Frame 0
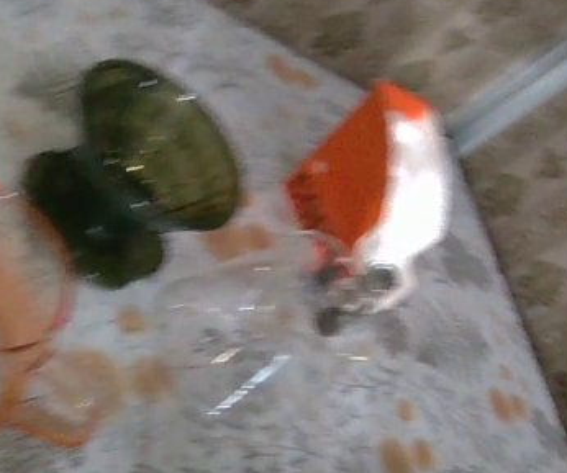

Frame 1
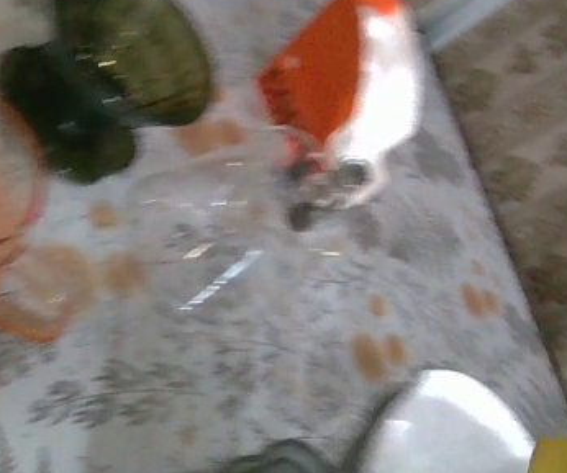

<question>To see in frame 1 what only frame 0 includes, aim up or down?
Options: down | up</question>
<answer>up</answer>
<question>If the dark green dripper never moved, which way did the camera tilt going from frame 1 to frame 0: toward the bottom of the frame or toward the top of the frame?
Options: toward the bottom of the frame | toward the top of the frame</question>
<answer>toward the top of the frame</answer>
